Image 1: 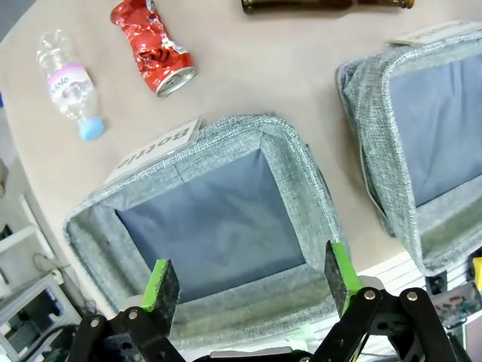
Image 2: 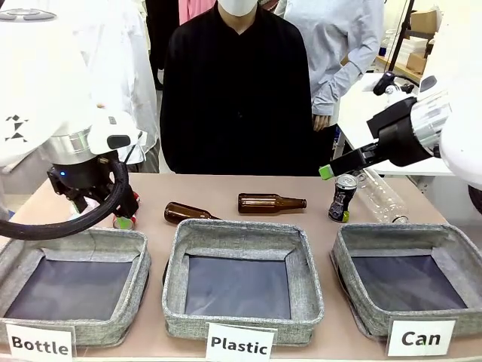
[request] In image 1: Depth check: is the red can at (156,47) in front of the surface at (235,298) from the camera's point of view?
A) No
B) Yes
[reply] B
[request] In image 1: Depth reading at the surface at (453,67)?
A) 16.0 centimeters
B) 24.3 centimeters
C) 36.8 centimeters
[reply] B
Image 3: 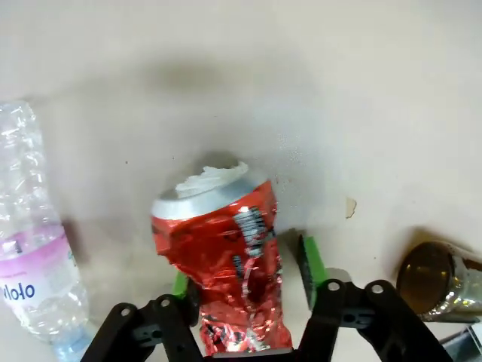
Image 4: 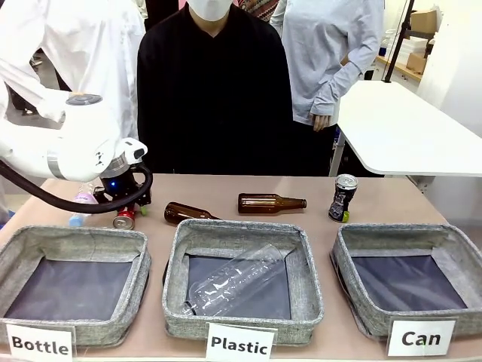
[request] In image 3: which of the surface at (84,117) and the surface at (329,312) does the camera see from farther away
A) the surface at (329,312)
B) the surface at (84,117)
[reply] B
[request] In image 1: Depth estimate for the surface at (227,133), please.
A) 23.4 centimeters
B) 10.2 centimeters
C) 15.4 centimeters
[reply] A
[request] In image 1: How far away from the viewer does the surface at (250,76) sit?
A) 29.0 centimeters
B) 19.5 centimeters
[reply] A
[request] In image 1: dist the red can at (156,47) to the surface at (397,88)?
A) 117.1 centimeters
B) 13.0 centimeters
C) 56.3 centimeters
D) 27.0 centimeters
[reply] D
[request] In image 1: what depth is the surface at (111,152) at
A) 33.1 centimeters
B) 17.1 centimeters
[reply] A
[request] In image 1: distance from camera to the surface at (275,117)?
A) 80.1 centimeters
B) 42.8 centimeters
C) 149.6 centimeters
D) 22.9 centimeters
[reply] D
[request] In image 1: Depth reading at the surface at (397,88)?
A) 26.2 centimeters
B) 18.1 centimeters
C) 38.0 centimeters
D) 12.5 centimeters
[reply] A
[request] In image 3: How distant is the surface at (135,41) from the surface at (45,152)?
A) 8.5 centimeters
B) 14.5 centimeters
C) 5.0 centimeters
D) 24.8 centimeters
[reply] A
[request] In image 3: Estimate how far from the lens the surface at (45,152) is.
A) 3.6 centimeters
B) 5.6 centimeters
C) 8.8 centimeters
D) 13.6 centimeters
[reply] D
